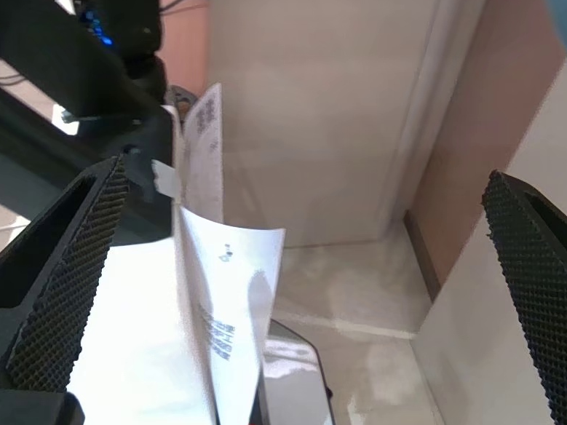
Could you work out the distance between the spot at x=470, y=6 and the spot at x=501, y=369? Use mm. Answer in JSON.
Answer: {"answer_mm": 584}
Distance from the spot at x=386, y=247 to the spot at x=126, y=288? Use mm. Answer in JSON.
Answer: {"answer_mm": 1028}
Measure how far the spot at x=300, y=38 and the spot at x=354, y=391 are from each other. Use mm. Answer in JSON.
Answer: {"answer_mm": 694}
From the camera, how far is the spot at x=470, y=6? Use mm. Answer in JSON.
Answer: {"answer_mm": 795}
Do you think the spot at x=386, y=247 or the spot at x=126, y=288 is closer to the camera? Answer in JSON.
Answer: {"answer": "spot at x=126, y=288"}
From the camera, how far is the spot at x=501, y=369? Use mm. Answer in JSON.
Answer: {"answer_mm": 708}
